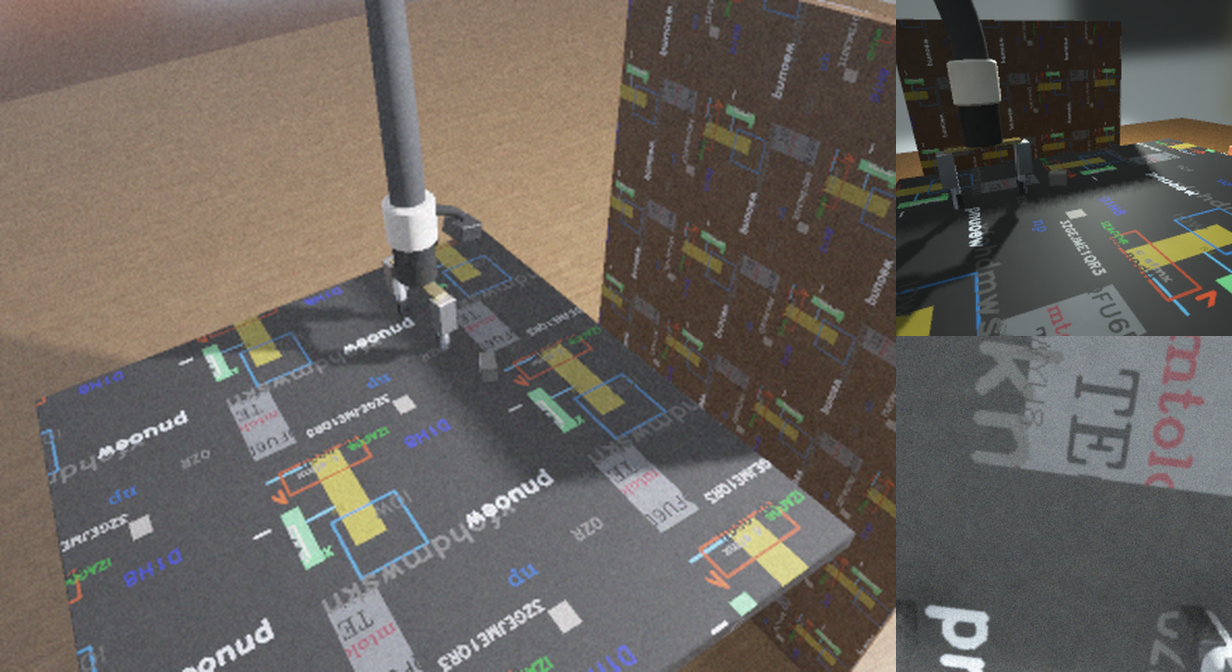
- What is the true 3D distance from the spot at pixel 1010,529 to the spot at pixel 1167,373? In centimeters, please. No need to be exact. Just the number.
= 8
- how far is it the spot at pixel 1124,486 to the spot at pixel 907,588
In centimeters, please. No need to be exact. Just the number.
= 9
- Find the distance between the spot at pixel 907,588 and the camera. In centimeters, please. No need to be exact. Just the number.
= 16
- what is distance of the spot at pixel 1003,455 to the camera
In centimeters, please. No need to be exact. Just the number.
= 15
- i need the depth for the spot at pixel 1124,486
In centimeters, please. No need to be exact. Just the number.
= 15
- Give me the range from the camera to the spot at pixel 1167,373. In centimeters, please. No need to be exact. Just the number.
= 14
